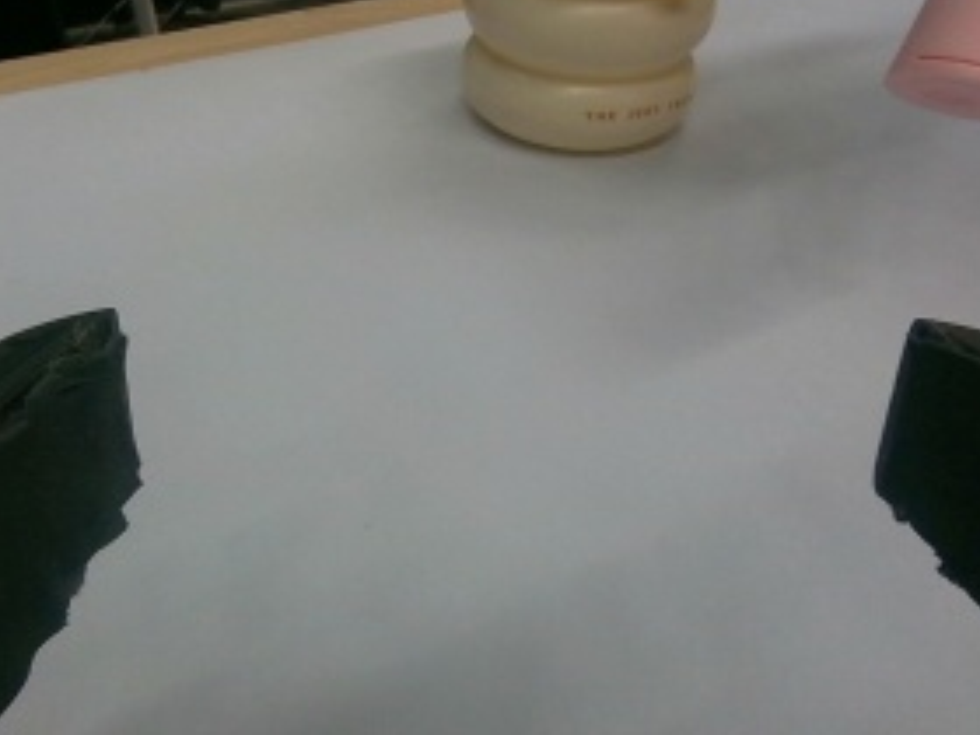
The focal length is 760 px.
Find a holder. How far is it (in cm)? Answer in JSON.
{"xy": [589, 36], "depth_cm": 28.1}
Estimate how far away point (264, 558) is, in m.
0.178
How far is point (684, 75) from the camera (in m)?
0.310
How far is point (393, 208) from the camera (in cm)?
28.8
